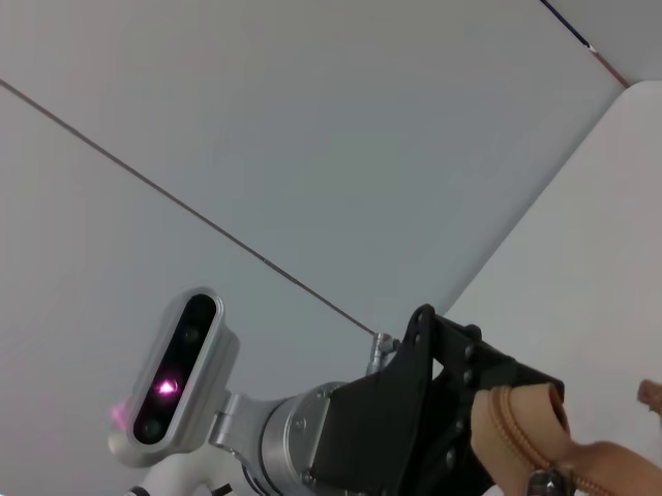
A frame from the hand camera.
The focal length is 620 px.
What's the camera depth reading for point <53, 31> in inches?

23.0 inches

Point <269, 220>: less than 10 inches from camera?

nope

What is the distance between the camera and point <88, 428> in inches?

27.1 inches

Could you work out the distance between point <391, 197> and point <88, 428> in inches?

16.4 inches

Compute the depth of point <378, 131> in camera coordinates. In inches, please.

26.5 inches

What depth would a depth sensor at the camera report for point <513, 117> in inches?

27.5 inches

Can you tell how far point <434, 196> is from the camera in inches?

27.7 inches

